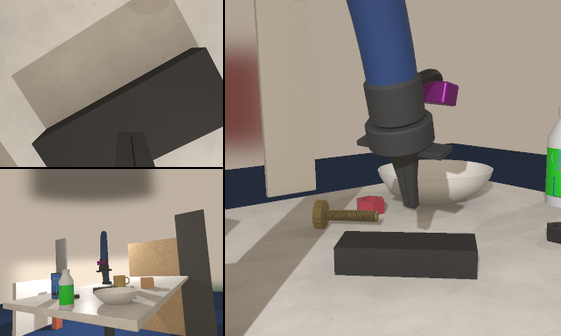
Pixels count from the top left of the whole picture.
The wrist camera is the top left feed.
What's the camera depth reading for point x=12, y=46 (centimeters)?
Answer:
16.8 cm
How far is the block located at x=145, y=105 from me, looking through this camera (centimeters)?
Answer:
13.8 cm
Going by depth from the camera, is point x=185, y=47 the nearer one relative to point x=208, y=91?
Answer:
nope
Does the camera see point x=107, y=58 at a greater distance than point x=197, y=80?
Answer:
yep
